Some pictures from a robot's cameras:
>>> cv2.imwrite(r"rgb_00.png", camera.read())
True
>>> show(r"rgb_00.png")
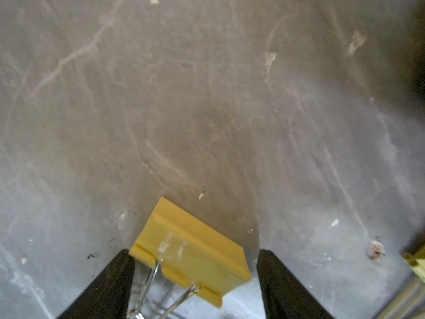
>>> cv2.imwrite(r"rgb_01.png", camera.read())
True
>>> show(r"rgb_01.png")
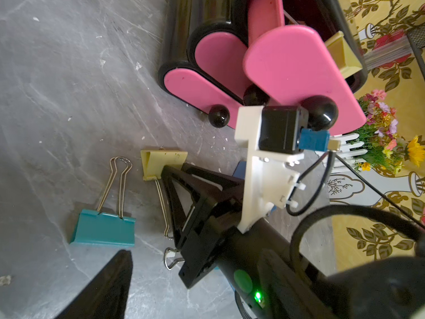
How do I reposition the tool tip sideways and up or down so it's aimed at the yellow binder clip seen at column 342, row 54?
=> right by 11.5 centimetres, then up by 8.7 centimetres
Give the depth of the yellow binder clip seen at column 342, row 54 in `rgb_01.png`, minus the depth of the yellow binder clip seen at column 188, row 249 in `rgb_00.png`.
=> 5.7 centimetres
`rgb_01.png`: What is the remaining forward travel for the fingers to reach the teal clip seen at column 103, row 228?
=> 5.9 centimetres
